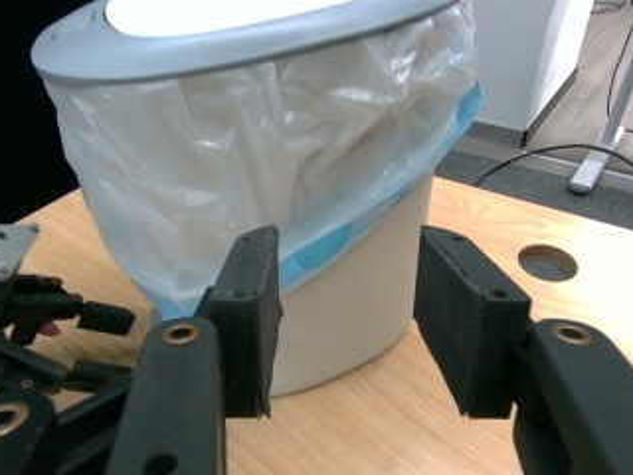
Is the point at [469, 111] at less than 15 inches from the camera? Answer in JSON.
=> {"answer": true}
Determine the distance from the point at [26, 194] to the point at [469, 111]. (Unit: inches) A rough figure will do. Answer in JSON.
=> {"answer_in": 57}
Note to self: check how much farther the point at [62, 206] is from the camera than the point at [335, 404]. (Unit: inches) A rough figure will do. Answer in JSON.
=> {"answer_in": 10}
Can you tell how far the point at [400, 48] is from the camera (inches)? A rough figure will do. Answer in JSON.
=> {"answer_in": 7}
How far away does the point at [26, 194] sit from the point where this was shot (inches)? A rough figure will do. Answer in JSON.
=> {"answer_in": 51}
